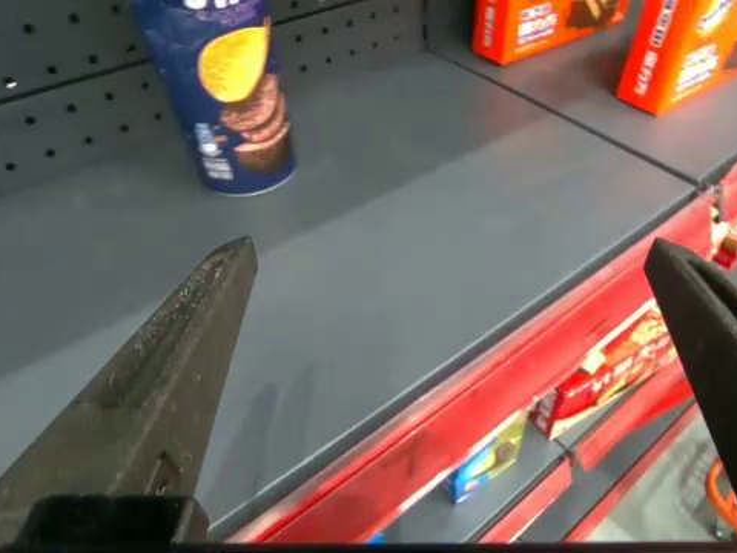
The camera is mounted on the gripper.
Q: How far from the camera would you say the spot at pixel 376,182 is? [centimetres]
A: Roughly 34.2 cm.
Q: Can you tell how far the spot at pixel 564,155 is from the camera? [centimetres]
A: 34.9 cm or so.
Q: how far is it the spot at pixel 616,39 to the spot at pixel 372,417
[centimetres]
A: The distance is about 46.1 cm.
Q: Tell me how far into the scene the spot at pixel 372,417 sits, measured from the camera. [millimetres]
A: About 223 mm.
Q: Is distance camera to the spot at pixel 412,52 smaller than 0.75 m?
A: yes
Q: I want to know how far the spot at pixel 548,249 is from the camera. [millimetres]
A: Maybe 285 mm.
